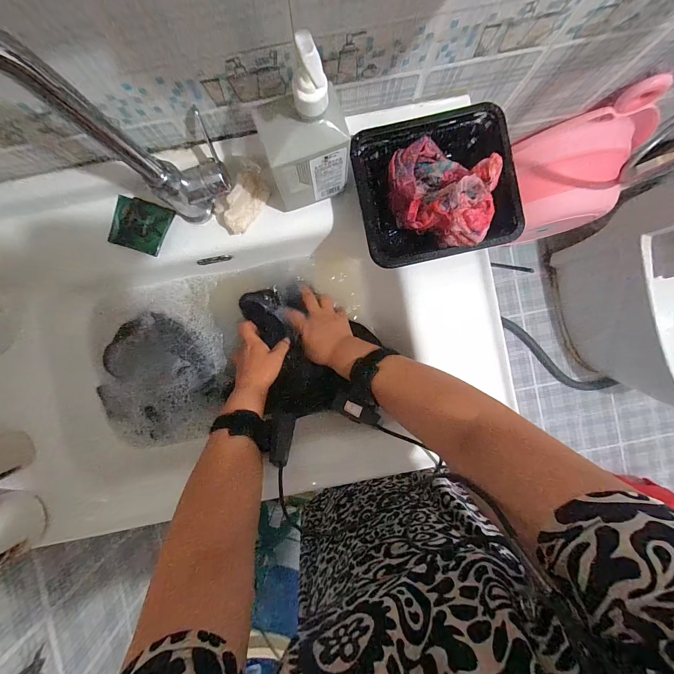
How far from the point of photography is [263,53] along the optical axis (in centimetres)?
29.0

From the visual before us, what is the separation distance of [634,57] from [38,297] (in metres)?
0.91

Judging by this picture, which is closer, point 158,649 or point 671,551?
point 671,551

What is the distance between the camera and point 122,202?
41.9 cm

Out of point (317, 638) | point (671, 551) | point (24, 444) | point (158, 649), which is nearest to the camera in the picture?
point (671, 551)

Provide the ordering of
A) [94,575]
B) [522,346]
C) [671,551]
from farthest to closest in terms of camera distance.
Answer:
1. [522,346]
2. [94,575]
3. [671,551]

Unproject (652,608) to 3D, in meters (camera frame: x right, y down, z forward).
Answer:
(0.142, 0.122, 0.134)

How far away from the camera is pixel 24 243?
1.413 ft

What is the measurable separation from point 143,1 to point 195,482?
0.44 metres

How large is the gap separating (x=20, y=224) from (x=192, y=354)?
0.29 m

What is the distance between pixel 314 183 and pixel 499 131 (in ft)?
0.79

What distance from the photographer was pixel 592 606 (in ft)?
0.51

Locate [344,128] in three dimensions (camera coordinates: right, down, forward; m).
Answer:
(0.007, -0.211, 0.302)

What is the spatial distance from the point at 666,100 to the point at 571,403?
1.05m

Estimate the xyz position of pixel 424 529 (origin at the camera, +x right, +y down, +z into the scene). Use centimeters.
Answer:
(13.2, 29.1, 45.2)

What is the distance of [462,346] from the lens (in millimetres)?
476

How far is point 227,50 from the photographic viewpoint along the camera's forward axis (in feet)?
0.92

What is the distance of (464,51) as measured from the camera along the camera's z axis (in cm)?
33.5

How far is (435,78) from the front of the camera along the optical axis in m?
0.37

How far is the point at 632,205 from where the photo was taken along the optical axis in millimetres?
884

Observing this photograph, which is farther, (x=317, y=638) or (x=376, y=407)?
(x=376, y=407)

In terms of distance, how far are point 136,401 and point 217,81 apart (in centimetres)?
48.4

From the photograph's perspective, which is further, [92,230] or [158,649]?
[92,230]
